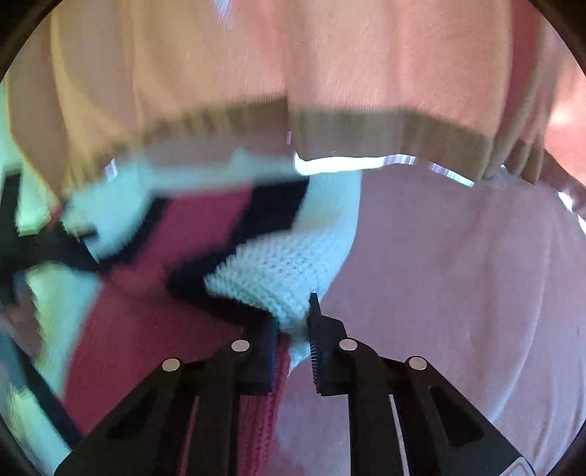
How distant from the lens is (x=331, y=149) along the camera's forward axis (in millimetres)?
266

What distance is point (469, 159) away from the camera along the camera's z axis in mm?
219

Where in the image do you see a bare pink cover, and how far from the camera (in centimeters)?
(457, 275), 14.0 centimeters

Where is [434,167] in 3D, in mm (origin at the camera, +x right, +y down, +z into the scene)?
(172, -92, 226)

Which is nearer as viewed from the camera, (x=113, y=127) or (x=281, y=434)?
(x=281, y=434)

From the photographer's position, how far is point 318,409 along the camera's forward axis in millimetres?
104

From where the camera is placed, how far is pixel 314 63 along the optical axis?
0.18 metres

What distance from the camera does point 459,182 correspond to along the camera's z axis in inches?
8.05

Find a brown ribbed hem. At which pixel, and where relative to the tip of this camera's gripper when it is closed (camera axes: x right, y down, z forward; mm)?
[384,136], offset (117, -173, 120)

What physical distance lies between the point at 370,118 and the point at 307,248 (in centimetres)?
20.0

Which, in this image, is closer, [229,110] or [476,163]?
[476,163]

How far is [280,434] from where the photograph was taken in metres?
0.10

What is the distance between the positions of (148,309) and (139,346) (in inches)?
1.30

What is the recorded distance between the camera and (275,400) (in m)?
0.09

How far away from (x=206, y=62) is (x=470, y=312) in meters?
0.40

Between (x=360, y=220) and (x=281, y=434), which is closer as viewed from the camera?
(x=281, y=434)

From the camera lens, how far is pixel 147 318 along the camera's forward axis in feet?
0.49

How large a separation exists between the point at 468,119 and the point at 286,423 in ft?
1.13

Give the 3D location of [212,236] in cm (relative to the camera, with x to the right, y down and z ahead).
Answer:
(-7.2, -0.6, 19.6)
